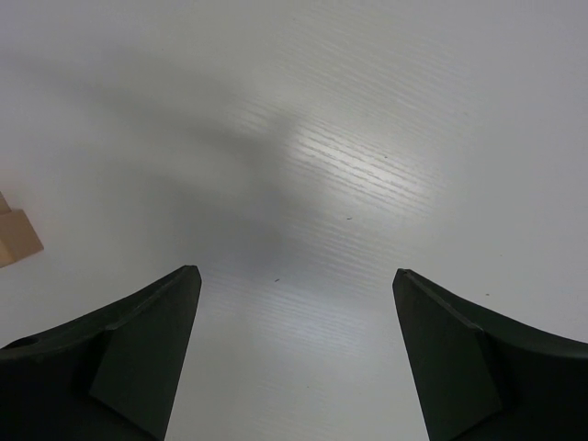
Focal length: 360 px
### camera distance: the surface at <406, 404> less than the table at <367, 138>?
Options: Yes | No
No

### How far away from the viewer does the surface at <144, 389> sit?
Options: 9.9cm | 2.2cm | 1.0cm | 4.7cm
9.9cm

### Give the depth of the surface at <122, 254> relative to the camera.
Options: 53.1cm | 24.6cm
24.6cm

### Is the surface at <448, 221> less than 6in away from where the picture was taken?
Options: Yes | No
No

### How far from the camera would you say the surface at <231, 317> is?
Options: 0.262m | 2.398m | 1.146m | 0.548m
0.262m

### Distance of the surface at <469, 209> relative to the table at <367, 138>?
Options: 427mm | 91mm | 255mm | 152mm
91mm

